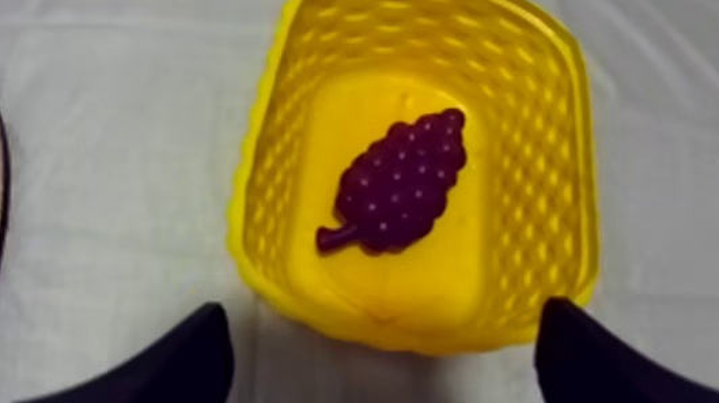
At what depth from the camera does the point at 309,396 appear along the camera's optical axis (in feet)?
0.99

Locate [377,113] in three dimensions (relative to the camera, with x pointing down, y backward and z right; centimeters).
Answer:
(-6.2, -37.3, 1.2)

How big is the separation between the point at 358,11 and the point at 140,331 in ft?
0.79

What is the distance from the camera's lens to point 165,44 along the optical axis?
37.4 cm

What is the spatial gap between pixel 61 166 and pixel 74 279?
82mm

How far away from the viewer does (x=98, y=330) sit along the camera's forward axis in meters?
0.30

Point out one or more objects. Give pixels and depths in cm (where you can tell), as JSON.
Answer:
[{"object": "basket", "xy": [273, 136]}, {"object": "grapes", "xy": [401, 180], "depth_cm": 31.2}]

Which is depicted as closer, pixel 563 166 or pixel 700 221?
pixel 563 166

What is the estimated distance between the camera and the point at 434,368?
0.32 metres

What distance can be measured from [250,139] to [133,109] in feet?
0.55

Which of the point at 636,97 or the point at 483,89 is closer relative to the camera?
the point at 483,89

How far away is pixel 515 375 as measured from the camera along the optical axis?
0.32 metres

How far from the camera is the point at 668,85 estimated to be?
0.43 metres

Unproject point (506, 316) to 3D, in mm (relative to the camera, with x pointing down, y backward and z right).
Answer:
(68, -297, 86)

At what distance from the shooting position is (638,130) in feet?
1.33

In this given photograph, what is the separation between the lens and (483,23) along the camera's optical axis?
0.32m

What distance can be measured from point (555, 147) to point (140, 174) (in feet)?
0.88
